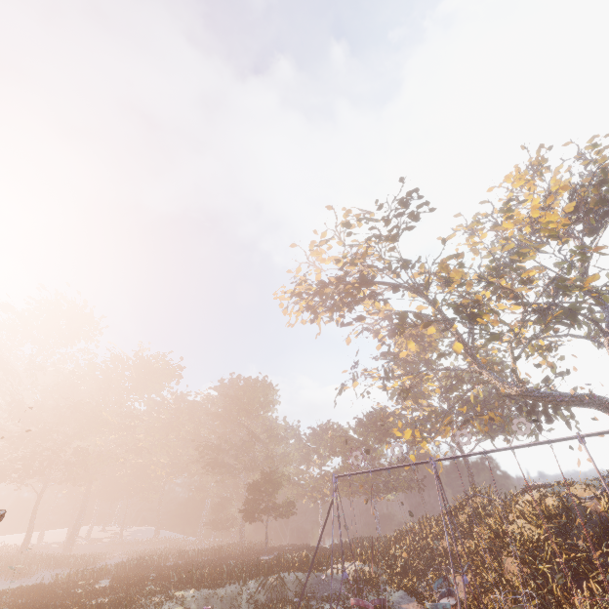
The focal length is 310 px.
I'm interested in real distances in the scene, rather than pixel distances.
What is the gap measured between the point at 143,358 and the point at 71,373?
1395cm

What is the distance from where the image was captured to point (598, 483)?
18752 mm

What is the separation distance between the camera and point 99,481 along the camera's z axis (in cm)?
7246

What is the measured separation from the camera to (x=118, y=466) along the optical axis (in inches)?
2908

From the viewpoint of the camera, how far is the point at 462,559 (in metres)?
20.9

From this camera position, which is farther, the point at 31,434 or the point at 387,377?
the point at 31,434

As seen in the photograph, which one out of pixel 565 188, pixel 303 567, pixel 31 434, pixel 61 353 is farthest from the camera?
pixel 61 353

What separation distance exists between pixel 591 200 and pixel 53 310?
260 feet

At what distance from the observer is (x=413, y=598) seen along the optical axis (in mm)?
16746

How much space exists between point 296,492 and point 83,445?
4324 cm

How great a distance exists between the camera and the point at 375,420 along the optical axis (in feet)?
181

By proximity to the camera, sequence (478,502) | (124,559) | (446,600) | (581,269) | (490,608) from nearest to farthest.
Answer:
(490,608) < (446,600) < (581,269) < (478,502) < (124,559)

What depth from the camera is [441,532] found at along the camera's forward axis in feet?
86.1

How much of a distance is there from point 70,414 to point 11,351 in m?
17.4

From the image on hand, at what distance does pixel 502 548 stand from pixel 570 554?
368cm

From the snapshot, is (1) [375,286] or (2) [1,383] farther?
(2) [1,383]

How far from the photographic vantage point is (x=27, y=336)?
55373 mm

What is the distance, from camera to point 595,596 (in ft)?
40.9

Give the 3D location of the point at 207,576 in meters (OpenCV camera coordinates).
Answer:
(-6.74, 18.92, 21.56)

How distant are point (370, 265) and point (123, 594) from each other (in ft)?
86.0

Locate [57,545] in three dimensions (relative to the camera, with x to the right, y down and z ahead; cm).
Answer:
(-5227, 5091, 6562)

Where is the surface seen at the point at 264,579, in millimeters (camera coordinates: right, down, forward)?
(-2444, 17132, 19306)

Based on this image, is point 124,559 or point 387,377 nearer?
point 387,377
